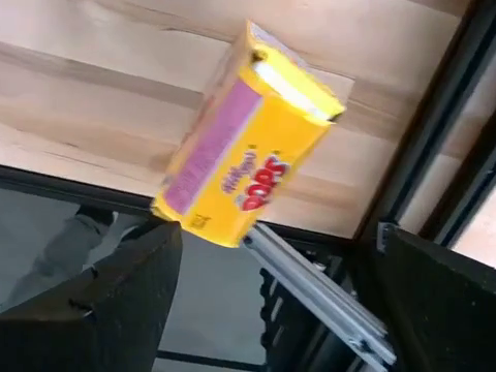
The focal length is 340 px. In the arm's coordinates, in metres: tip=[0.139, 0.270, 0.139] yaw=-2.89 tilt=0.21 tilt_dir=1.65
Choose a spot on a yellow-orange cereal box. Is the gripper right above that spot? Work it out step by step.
Yellow-orange cereal box: pixel (248, 140)
Spot straight below the gripper: (278, 100)
Gap right in the image ≈ -0.013 m
Gap up in the image ≈ 0.027 m (measured parallel to the ground, though from here the point appears below the landing spot)
Image right, in the arm's axes = (cos(yaw), sin(yaw)) = (cos(-2.89), sin(-2.89)) = (-0.969, -0.249)
Image up, in the arm's axes = (-sin(yaw), cos(yaw)) = (0.249, -0.969)
Move = gap right · image right + gap up · image up = -0.013 · (-0.969, -0.249) + 0.027 · (0.249, -0.969) = (0.019, -0.023) m
New position = tip + move = (0.139, 0.270) + (0.019, -0.023) = (0.158, 0.247) m
Length of the move = √(0.019² + (-0.023)²) = 0.030 m
Lined up (within 0.02 m)? 0.030 ≥ 0.02, so no
